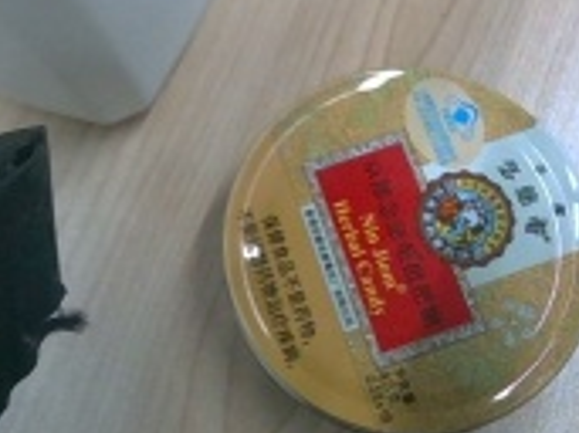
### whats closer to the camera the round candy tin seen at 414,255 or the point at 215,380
The round candy tin seen at 414,255

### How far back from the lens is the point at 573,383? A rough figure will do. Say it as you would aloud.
Fifteen centimetres

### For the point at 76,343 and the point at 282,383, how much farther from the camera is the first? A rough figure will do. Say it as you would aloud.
Three centimetres

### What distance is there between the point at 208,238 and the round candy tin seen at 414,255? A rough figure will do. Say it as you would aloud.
Five centimetres

